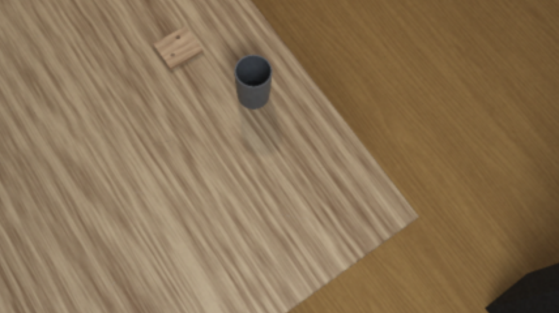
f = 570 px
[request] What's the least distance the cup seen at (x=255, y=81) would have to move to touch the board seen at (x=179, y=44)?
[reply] 9.0 cm.
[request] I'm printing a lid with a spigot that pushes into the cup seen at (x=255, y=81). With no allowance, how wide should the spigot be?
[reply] 5.4 cm.
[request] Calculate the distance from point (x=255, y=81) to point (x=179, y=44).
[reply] 14.5 cm.
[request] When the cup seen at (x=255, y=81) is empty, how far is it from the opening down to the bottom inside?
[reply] 8.0 cm.
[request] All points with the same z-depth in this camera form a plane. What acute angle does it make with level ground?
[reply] 20°.
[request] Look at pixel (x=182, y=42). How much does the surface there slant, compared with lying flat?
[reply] 2°.
